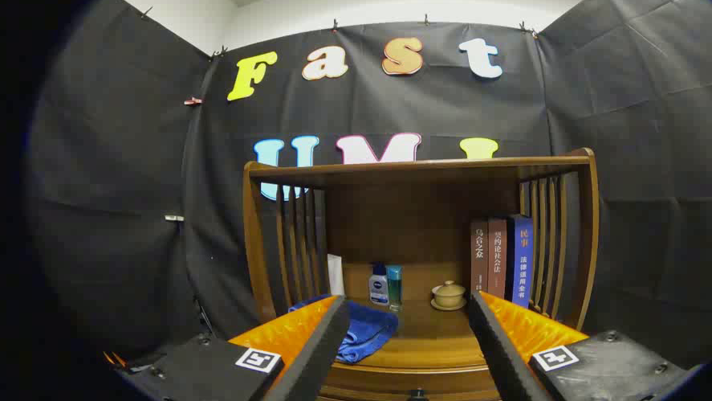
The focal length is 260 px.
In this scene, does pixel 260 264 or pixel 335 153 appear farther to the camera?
pixel 335 153

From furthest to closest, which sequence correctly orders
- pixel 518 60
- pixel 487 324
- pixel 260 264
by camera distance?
pixel 518 60 > pixel 260 264 > pixel 487 324

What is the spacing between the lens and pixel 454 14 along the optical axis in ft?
3.761

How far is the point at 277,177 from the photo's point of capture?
443 millimetres

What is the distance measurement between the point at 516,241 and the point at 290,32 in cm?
175.0

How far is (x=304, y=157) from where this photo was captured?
1140mm

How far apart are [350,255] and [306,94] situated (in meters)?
0.906

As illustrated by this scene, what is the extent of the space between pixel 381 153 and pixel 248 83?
0.891m

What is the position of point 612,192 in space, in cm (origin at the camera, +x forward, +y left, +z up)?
(59.9, -89.2, 1.9)

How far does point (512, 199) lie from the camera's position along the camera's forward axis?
610 mm

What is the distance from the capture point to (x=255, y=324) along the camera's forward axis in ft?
3.908

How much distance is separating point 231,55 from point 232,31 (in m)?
0.456

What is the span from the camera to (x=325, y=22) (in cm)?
128.4

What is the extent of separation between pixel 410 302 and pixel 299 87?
1.171m

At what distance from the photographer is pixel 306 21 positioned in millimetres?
1314

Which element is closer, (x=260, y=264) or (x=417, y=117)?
(x=260, y=264)

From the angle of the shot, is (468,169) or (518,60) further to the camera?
(518,60)

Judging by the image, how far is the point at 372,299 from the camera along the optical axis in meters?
0.667

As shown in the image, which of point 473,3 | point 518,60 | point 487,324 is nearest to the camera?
point 487,324

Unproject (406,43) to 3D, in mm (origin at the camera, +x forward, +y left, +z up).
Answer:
(1113, -217, 926)

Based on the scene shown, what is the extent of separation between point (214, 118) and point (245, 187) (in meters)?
1.117

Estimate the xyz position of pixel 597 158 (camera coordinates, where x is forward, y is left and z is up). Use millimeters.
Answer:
(679, -914, 178)

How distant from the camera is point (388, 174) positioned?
1.357 feet
